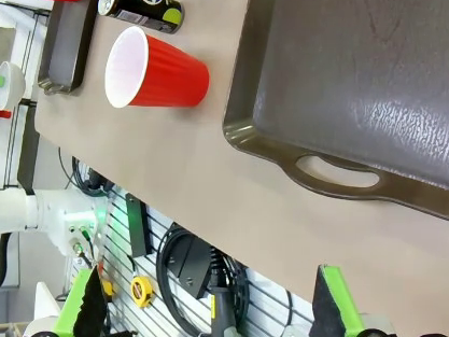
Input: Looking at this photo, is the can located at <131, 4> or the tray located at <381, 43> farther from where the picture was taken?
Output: the can
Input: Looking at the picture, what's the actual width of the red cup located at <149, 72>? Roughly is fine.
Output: 79 mm
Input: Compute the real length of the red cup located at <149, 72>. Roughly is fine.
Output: 128 mm
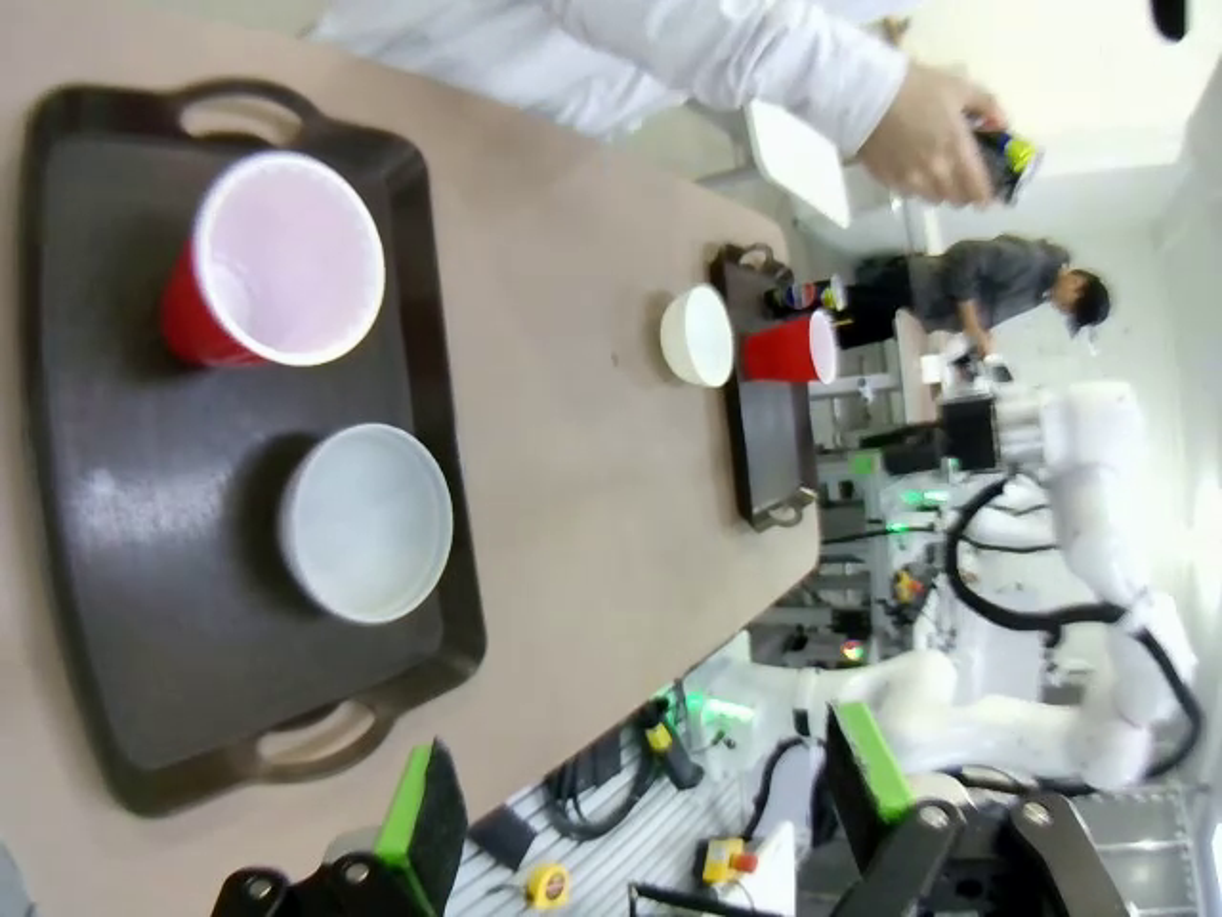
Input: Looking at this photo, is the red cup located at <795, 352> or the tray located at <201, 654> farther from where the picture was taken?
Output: the red cup
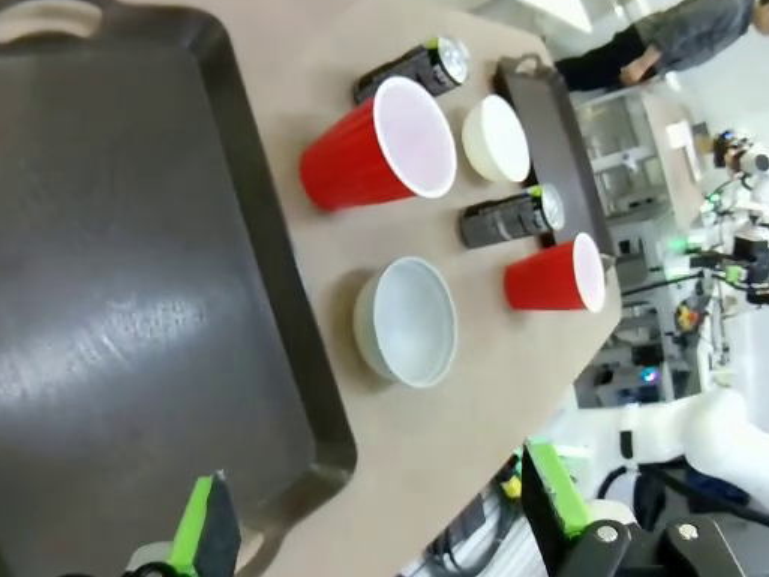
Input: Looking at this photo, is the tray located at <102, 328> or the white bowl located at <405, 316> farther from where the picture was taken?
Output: the white bowl
